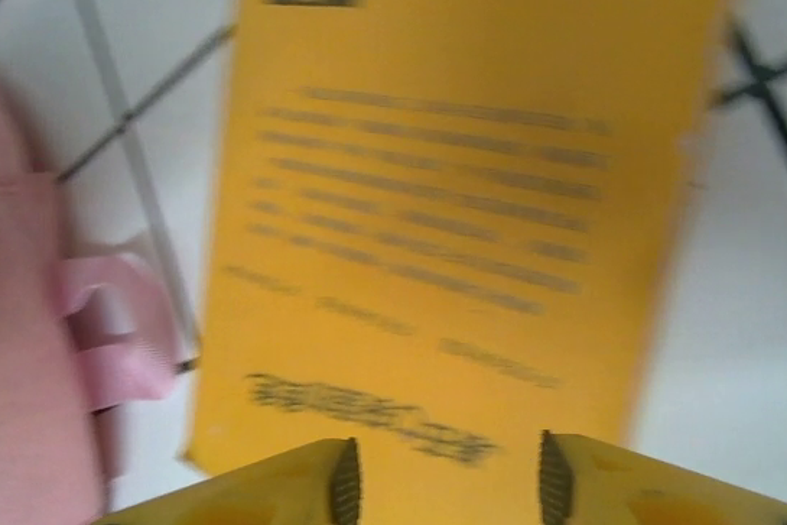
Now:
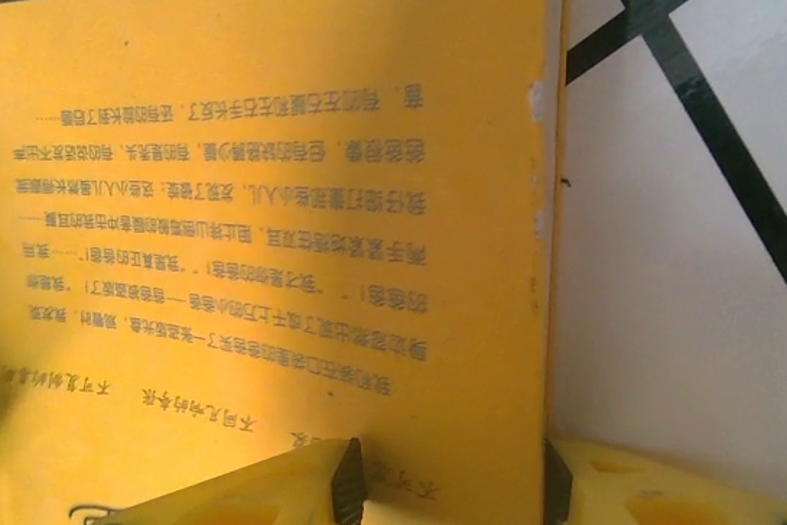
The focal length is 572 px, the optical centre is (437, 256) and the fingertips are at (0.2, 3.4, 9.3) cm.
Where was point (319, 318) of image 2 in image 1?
[486, 259]
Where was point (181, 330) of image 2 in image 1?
[366, 257]
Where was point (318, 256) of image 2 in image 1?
[495, 217]
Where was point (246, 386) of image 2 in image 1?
[410, 302]
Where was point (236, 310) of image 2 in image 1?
[413, 251]
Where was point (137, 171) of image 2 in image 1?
[359, 139]
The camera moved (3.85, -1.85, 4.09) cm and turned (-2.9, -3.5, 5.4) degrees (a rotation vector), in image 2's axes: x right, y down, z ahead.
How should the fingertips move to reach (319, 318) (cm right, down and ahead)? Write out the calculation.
Match in image 1: (486, 259)
Lens distortion: small
Without the rotation = (486, 259) rotated by (2.9, 3.5, -5.4) degrees = (520, 224)
Shift in x = 520 - 319 = 201 px
Pixels from centre = 520 - 437 = 83 px
Depth = (focal length × move right - pixels from centre × move ahead) / shift = (572 × 3.85 - 83 × 4.09) / 201 = (2202.2 - 339.47) / 201 = 1862.73 / 201 = 9.3 cm
Right of the camera = (x - centre x) × depth / focal length = (319 - 437) × 9.3 / 572 = -1.9 cm
Down from the camera = (y - centre y) × depth / focal length = (318 - 256) × 9.3 / 572 = 1.0 cm
Offset = (right, down, depth) - fingertips = (-1.9, 1.0, 9.3) - (0.2, 3.4, 9.3) = (-2.1, -2.4, 0.0) cm
If I closed now, would that point be between the fingertips? no
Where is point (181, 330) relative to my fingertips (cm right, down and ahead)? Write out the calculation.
Match in image 1: (366, 257)
Lens distortion: small
Without the rotation = (366, 257) rotated by (2.9, 3.5, -5.4) degrees = (400, 233)
Shift in x = 400 - 181 = 219 px
Pixels from centre = 400 - 437 = -37 px
Depth = (focal length × move right - pixels from centre × move ahead) / shift = (572 × 3.85 - (-37) × 4.09) / 219 = (2202.2 - (-151.33)) / 219 = 2353.53 / 219 = 10.7 cm
Right of the camera = (x - centre x) × depth / focal length = (181 - 437) × 10.7 / 572 = -4.8 cm
Down from the camera = (y - centre y) × depth / focal length = (330 - 256) × 10.7 / 572 = 1.4 cm
Offset = (right, down, depth) - fingertips = (-4.8, 1.4, 10.7) - (0.2, 3.4, 9.3) = (-5.0, -2.0, 1.4) cm
If I closed now, would that point be between the fingertips? no
